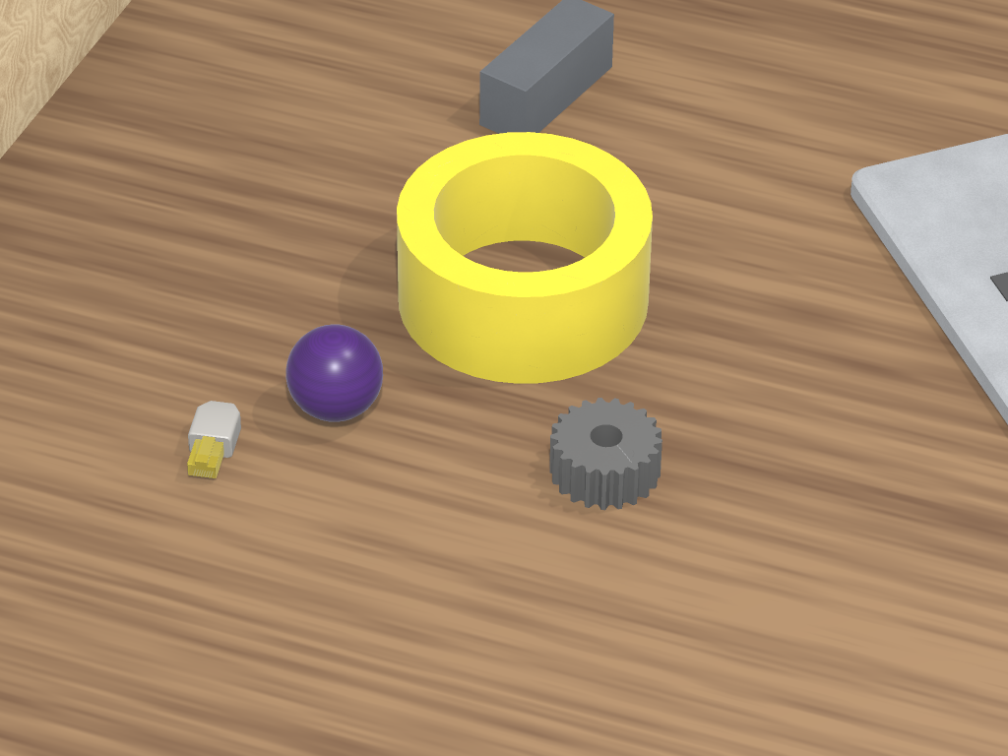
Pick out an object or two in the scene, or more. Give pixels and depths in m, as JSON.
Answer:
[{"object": "block", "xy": [546, 68], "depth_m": 1.587}, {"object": "plug", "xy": [213, 437], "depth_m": 1.440}]

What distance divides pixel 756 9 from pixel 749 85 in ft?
0.19

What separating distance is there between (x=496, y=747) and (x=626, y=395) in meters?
0.20

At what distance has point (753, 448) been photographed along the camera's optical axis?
4.770 ft

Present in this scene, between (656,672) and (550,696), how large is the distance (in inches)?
1.67

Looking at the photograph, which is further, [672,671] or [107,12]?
[107,12]

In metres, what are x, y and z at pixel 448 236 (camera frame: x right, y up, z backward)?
(-0.024, 0.060, -1.523)

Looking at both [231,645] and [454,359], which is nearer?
[231,645]

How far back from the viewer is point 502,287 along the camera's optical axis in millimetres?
1453

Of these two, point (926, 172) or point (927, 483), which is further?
point (926, 172)

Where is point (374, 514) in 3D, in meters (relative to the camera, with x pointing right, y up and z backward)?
(-0.052, -0.055, -1.424)

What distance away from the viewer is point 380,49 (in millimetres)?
1647

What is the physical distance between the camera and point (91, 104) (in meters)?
1.61

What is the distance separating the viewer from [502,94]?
1585mm

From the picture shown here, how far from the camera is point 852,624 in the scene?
1.38 metres

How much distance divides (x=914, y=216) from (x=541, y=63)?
182 millimetres

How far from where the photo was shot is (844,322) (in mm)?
1511

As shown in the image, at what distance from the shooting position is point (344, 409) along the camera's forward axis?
1.44 metres
